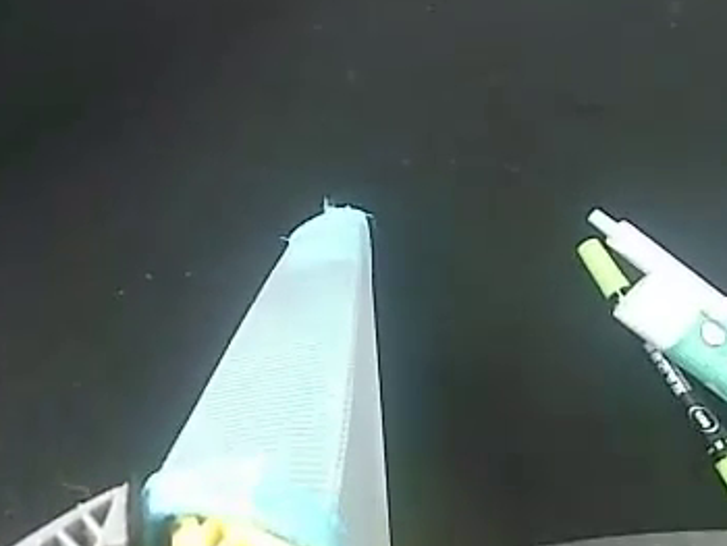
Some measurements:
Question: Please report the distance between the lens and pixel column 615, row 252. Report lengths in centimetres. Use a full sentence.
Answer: In camera coordinates, pixel column 615, row 252 has a depth of 38.6cm.

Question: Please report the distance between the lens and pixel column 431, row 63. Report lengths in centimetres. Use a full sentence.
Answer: In camera coordinates, pixel column 431, row 63 has a depth of 45.7cm.

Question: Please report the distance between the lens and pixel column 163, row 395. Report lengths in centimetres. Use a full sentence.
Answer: In camera coordinates, pixel column 163, row 395 has a depth of 36.7cm.

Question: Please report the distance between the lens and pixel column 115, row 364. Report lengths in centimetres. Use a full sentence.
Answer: In camera coordinates, pixel column 115, row 364 has a depth of 37.4cm.

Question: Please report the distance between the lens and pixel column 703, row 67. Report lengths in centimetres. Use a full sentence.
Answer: In camera coordinates, pixel column 703, row 67 has a depth of 45.7cm.

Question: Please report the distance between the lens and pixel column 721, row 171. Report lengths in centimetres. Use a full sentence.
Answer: In camera coordinates, pixel column 721, row 171 has a depth of 42.8cm.

